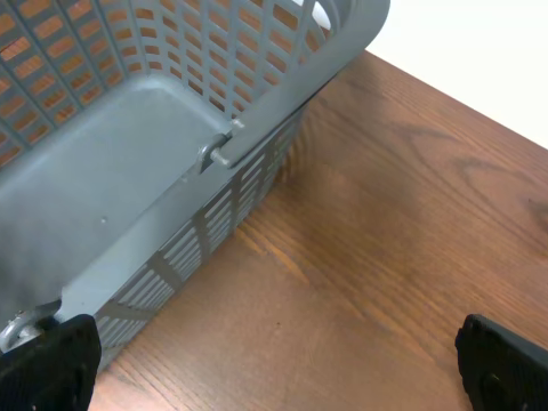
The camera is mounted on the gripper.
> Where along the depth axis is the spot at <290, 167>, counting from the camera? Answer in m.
about 0.474 meters
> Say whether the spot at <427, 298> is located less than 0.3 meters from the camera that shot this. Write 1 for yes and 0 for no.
0
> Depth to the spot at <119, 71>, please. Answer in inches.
about 18.4 inches
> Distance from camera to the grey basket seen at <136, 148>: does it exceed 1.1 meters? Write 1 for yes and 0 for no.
0
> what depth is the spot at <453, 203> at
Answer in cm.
about 47.3 centimeters
